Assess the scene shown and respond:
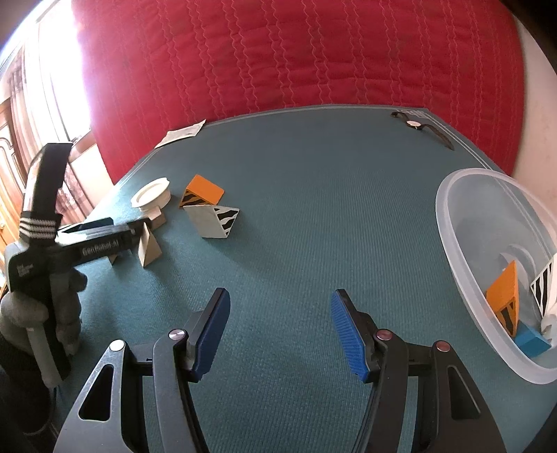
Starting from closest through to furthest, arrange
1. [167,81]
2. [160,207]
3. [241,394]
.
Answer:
[241,394] → [160,207] → [167,81]

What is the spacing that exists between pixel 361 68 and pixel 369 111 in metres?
0.136

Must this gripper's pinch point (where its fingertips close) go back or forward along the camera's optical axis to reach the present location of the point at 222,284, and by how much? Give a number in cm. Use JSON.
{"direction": "forward", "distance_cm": 3.0}

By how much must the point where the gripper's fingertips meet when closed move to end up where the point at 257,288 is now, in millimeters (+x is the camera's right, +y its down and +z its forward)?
(-16, 1, 23)

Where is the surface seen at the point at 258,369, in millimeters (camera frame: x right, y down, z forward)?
(-12, 80, 110)

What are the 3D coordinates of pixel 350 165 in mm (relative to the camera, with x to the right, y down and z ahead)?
(90, -87, 247)

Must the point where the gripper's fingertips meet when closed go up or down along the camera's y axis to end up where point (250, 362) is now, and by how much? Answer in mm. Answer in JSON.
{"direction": "down", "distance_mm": 41}

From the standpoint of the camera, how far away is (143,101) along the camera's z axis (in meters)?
0.507

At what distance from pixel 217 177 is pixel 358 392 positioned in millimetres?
291

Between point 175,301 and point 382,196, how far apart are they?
0.215 meters

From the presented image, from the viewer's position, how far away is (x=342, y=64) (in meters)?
0.396

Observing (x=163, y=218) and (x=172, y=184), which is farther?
(x=172, y=184)

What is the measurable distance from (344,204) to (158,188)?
241 millimetres

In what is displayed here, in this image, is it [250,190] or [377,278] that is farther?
[250,190]

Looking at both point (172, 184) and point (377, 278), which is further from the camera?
point (172, 184)

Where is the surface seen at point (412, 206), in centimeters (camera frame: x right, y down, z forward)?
(13.1, -2.9, 18.0)

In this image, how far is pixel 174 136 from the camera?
51.6cm

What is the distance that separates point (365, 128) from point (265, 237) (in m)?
0.297

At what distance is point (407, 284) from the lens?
0.128 m

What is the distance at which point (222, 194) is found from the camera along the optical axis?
25.0 centimetres

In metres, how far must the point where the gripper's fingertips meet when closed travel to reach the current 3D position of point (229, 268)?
0.058

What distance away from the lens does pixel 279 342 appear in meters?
0.121

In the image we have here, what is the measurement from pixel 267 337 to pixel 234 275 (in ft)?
0.189

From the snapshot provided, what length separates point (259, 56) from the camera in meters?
0.411

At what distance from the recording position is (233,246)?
0.187 metres

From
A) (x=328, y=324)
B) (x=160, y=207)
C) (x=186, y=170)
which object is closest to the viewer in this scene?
(x=328, y=324)

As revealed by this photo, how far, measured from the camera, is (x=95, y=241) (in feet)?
0.437
